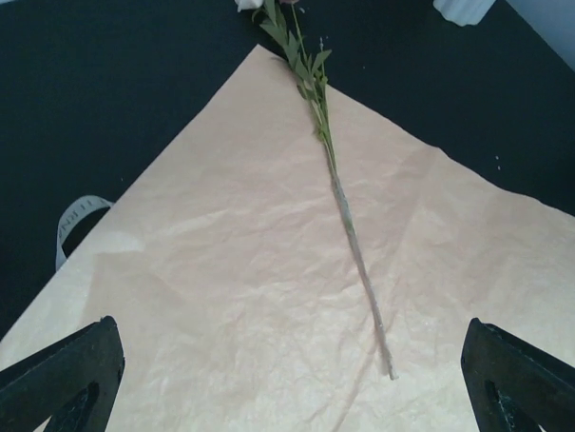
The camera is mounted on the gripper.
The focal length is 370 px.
### How far from the camera would you say point (454, 131) is? I need it in mm. Digits only.
448

### How far would I have to move to get from point (498, 48) to point (237, 147) in a straight line? I need it in mm. Digits only.
405

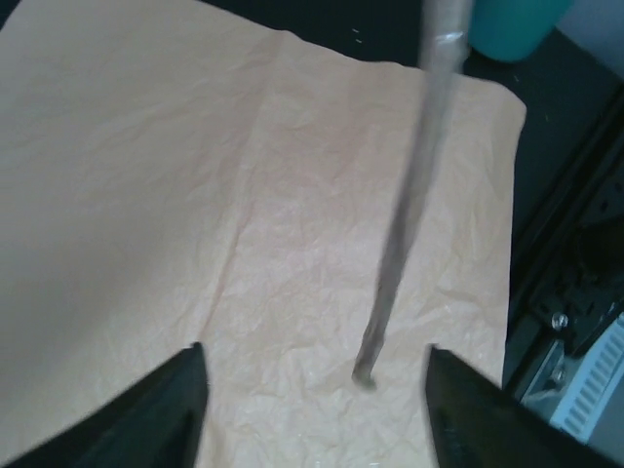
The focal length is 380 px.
### How far from the camera would you say point (477, 97) is? I need it in mm. Digits only.
396

### How far would I have to move to get from point (4, 209) to point (233, 354) in a straight line? I need it in mm. Digits only.
220

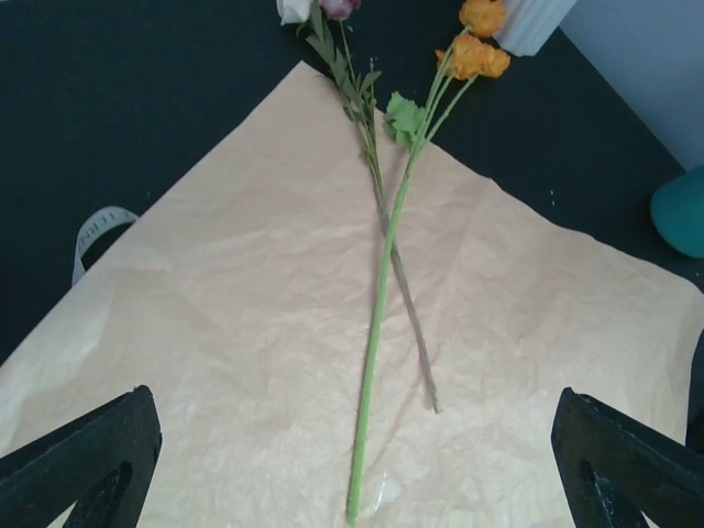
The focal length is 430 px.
### How far from the camera would you say point (88, 394) is? I need it in mm. Digits only.
304

### How far would I have to move to get from point (88, 394) to point (270, 304) in a straight line? I need it in mm. Digits only.
146

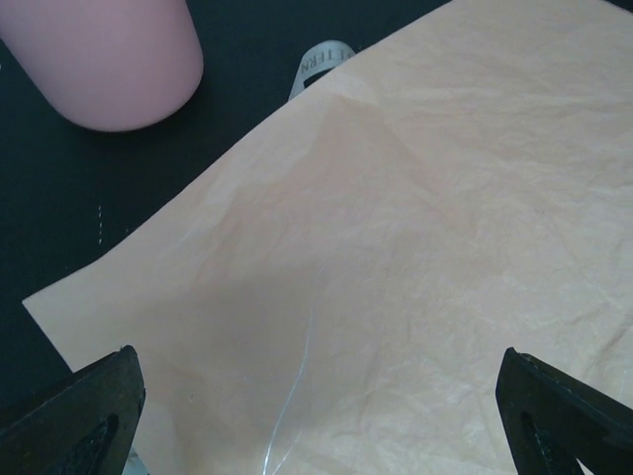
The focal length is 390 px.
### How far from the camera would you say point (220, 278) is? I need it in mm. Digits only.
242

### How far would I have to move to get from point (609, 162) to point (180, 279) in a straight line? I need it in mm. Digits only.
320

